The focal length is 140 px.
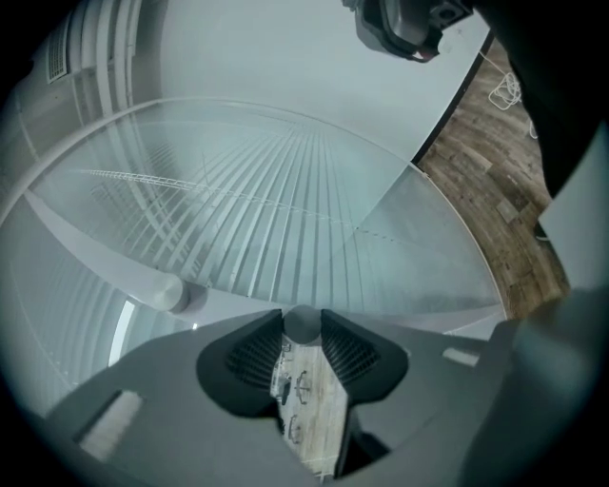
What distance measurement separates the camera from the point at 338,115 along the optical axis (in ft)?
2.12

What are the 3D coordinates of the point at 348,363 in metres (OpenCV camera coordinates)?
(0.026, 0.071, 0.067)

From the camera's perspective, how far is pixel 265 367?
0.242 ft

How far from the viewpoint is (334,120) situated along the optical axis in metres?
0.67

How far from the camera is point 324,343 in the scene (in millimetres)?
96

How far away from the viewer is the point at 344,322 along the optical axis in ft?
0.26

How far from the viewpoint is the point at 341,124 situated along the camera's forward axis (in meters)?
0.68

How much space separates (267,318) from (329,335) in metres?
0.04

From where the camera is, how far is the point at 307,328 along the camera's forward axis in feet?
0.32

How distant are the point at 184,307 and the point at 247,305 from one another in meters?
0.05

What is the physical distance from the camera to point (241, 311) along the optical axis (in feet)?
0.30

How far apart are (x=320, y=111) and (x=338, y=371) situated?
3.253 feet

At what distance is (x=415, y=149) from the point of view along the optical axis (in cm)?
72.9

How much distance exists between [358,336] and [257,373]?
6.2 centimetres

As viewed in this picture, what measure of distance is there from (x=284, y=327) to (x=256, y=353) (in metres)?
0.03

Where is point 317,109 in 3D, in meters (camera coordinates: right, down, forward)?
(0.073, -0.738, 0.630)

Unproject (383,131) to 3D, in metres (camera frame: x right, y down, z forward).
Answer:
(0.488, -0.678, 0.685)
